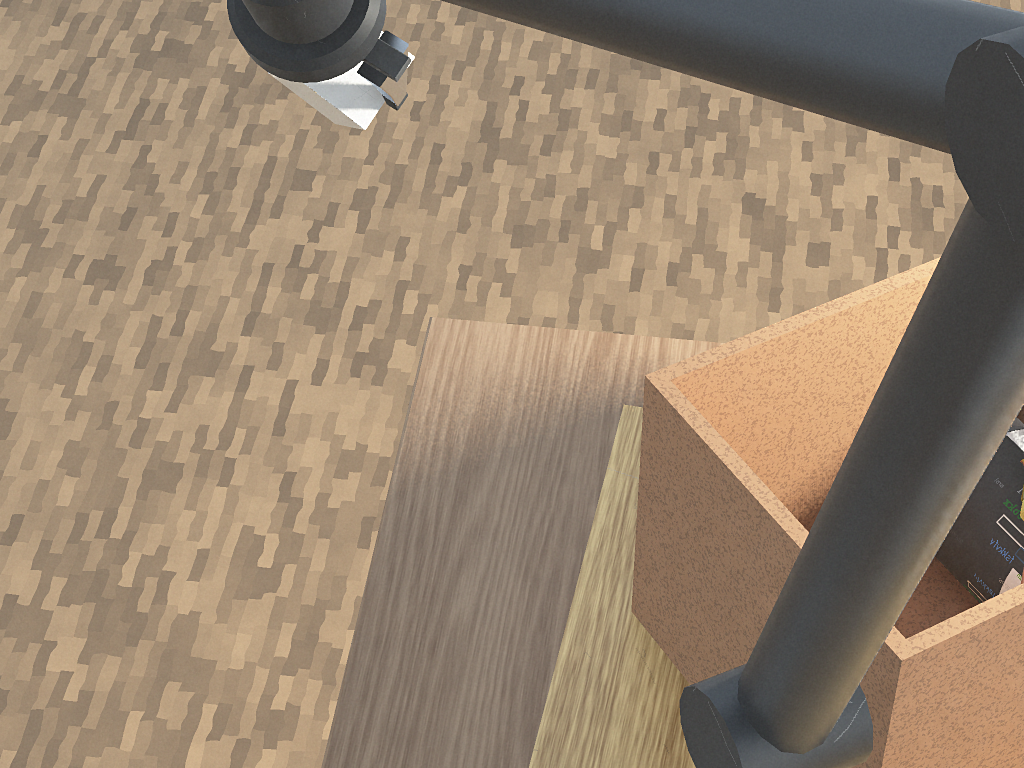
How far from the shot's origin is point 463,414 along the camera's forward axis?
126.8 cm

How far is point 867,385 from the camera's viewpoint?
1127 millimetres

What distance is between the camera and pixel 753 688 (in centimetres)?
83.5

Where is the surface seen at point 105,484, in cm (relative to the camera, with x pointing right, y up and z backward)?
(-39.7, -9.8, -215.1)

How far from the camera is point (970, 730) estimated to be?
38.91 inches

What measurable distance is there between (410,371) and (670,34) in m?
1.612

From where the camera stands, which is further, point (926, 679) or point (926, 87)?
point (926, 679)

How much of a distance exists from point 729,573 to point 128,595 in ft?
3.660

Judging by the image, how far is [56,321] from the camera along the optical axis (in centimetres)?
232.5

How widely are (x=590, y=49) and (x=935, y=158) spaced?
0.447 meters

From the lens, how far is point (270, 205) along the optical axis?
97.13 inches

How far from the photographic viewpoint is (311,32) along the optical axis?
1024 mm

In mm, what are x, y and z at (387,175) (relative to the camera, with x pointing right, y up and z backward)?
(-142, 237, -2507)

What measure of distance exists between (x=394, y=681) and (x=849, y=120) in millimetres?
574

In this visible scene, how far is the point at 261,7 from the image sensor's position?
0.990 meters

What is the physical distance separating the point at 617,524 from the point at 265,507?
971mm

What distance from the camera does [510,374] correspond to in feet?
4.241

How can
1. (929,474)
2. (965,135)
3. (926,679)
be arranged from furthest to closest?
(926,679) → (929,474) → (965,135)

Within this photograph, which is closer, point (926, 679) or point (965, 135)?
point (965, 135)

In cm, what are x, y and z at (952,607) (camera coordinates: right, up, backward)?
(23.1, -11.7, -115.7)

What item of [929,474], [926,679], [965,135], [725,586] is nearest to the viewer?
[965,135]

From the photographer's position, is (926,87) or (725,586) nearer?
(926,87)

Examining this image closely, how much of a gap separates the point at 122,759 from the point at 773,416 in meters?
0.984
